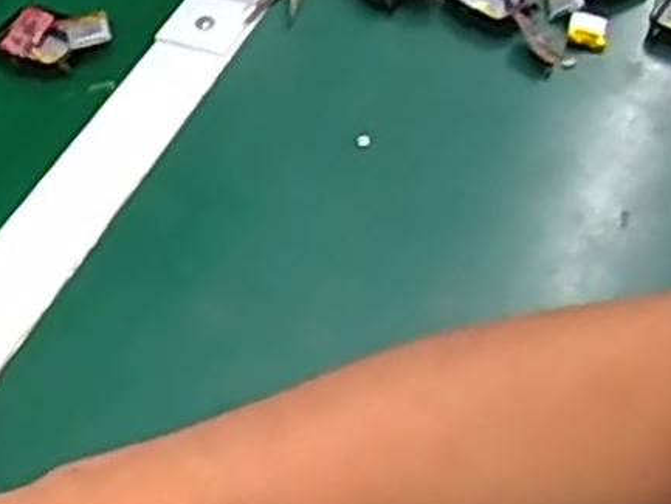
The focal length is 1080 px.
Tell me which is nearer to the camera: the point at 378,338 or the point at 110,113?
the point at 378,338

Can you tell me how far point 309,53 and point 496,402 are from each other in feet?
0.835

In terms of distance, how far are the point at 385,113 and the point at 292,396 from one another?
19.2 cm

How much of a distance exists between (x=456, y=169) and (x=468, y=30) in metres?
0.092

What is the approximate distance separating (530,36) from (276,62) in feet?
0.414

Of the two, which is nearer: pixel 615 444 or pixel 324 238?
pixel 615 444

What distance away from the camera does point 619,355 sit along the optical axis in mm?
328

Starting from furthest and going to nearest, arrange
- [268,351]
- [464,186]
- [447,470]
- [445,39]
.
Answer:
[445,39] → [464,186] → [268,351] → [447,470]

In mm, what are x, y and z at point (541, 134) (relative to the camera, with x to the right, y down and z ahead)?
(96, -55, 500)

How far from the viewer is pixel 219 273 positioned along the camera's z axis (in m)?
0.457

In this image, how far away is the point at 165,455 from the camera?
336 mm

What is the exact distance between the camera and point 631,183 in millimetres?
478

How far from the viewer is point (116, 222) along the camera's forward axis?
477mm

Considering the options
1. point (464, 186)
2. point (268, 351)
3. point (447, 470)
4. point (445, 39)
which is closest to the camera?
point (447, 470)

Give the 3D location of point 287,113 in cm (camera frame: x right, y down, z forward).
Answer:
(-2.2, -6.5, 51.1)

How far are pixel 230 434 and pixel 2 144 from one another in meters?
0.602

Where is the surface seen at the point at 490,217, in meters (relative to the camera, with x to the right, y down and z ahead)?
(0.068, -0.015, 0.476)

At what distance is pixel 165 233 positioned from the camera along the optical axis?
18.57 inches

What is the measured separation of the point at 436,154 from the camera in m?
0.496

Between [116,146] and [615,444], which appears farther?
[116,146]

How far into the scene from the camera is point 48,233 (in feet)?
1.581

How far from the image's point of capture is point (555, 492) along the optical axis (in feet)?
1.077

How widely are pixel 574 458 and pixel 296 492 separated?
84mm
